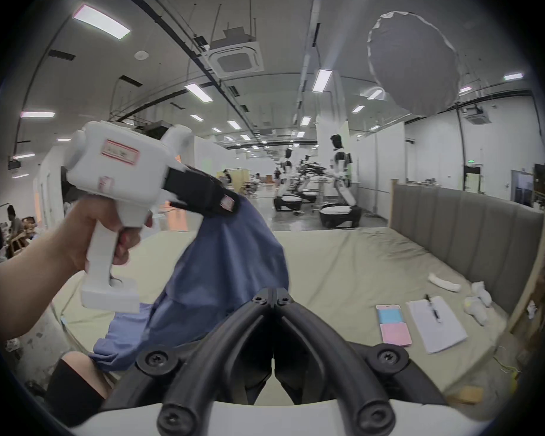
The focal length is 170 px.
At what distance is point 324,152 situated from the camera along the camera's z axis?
5.888m

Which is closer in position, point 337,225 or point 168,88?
point 337,225

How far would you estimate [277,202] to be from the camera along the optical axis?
4.227 m

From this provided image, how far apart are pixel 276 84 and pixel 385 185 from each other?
6.572 m

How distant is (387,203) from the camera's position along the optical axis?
2771 millimetres

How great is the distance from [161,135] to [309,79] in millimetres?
6753

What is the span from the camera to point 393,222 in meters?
1.071

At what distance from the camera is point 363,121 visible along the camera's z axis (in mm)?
7943

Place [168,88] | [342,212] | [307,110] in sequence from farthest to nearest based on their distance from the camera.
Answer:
[307,110], [168,88], [342,212]

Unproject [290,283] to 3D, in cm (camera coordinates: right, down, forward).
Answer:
(6.7, 24.2, 58.9)

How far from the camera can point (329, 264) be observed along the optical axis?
0.704 meters

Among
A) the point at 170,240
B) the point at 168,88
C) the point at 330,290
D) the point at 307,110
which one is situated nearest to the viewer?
the point at 330,290

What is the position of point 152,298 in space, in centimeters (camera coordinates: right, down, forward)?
(-43.3, 29.0, 45.9)

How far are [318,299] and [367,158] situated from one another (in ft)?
13.087

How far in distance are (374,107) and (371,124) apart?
4.014 ft

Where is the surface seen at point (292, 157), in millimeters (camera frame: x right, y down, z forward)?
(522, -1589, 4196)

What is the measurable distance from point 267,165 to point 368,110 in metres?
6.689

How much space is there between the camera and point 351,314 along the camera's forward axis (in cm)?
40.3

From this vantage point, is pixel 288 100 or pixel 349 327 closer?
pixel 349 327

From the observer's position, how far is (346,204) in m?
2.752

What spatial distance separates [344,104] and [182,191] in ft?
23.947

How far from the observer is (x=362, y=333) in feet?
1.078

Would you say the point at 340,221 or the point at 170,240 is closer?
the point at 170,240
